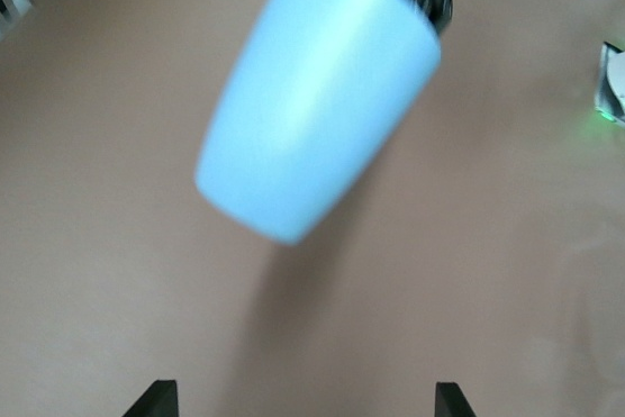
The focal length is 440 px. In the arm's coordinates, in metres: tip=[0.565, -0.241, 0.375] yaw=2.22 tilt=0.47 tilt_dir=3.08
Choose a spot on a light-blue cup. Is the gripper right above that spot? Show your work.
Light-blue cup: at (341, 52)
Spot straight below the gripper: (228, 359)
Error right in the picture ≈ 0.014 m
Error up in the picture ≈ 0.145 m
Picture right, in the arm's axes = (cos(yaw), sin(yaw)) = (cos(2.22), sin(2.22)) = (-0.605, 0.797)
Picture up, in the arm's axes = (-sin(yaw), cos(yaw)) = (-0.797, -0.605)
Move = error right * picture right + error up * picture up = 0.014 * (-0.605, 0.797) + 0.145 * (-0.797, -0.605) = (-0.124, -0.077) m
Goal = tip + move = (0.565, -0.241) + (-0.124, -0.077) = (0.441, -0.318) m
Distance to move = sqrt((-0.124)^2 + (-0.077)^2) = 0.146 m
Lined up (within 0.02 m)? 0.146 >= 0.02, so no
